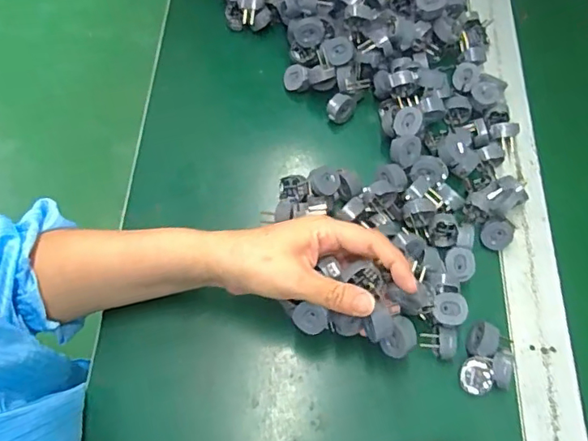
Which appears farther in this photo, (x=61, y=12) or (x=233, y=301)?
(x=61, y=12)

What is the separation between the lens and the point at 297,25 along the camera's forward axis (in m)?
0.515

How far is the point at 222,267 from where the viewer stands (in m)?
0.364

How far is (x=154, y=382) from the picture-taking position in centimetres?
41.7

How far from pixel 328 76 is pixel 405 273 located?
0.241 metres

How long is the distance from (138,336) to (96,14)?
55.54 inches

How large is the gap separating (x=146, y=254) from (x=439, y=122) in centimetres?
30.7

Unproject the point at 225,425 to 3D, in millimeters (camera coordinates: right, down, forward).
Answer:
(-53, 160, 404)

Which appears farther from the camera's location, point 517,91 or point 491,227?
point 517,91

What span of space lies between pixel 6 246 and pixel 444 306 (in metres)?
0.328

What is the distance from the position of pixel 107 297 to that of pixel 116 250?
3.9 cm

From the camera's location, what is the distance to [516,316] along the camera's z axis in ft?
1.453

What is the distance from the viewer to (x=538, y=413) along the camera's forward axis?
1.332ft

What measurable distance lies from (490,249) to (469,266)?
0.043 m

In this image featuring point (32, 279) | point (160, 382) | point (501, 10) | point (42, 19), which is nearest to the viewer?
point (32, 279)

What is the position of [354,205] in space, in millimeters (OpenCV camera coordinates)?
(54, -13, 457)

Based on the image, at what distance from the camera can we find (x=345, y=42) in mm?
497

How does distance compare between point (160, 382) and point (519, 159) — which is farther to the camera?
point (519, 159)

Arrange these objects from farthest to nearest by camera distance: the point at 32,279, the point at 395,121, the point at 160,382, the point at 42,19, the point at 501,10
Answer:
the point at 42,19 > the point at 501,10 > the point at 395,121 > the point at 160,382 > the point at 32,279

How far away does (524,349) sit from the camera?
42.9 cm

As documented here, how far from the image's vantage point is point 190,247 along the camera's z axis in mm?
376

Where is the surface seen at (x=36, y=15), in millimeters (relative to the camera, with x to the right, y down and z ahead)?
(-756, -603, 1540)

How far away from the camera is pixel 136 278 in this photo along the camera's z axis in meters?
0.388
